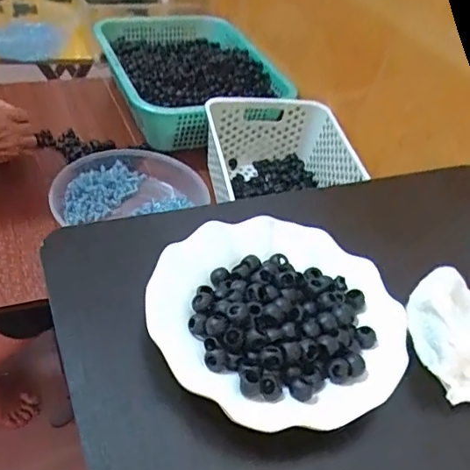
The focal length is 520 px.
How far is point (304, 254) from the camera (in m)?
0.36
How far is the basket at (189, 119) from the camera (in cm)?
96.0
